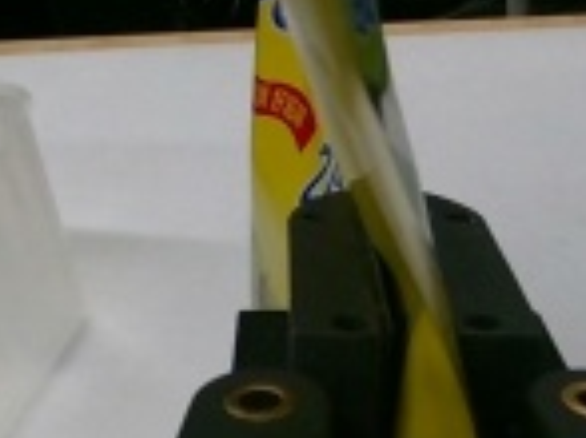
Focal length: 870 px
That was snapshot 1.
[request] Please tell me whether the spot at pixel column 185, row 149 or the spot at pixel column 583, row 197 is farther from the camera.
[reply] The spot at pixel column 185, row 149.
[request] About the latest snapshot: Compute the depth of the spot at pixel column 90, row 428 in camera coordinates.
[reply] ~282 mm.
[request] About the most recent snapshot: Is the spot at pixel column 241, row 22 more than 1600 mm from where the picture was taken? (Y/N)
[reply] Y.
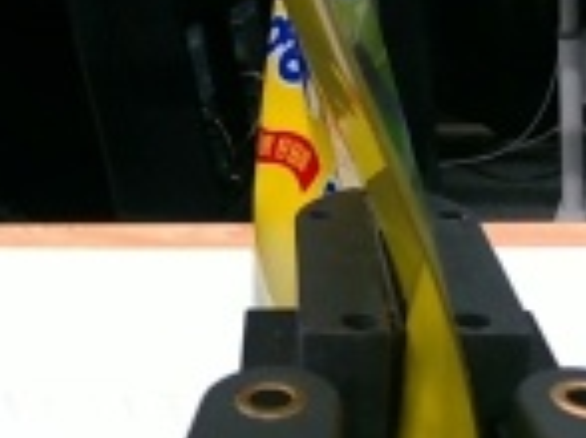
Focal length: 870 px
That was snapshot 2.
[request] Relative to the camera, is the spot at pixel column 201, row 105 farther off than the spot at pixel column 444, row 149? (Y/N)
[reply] N.
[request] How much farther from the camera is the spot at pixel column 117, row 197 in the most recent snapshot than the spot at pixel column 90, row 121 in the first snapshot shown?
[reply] 1244 mm.
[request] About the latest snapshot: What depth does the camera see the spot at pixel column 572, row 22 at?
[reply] ~1545 mm.
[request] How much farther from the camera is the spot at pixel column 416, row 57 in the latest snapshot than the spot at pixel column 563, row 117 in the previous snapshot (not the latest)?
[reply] 1205 mm.
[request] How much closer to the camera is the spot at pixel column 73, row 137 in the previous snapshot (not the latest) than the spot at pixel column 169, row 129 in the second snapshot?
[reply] 1226 mm.
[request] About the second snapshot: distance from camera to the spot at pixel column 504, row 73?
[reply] ~1990 mm.
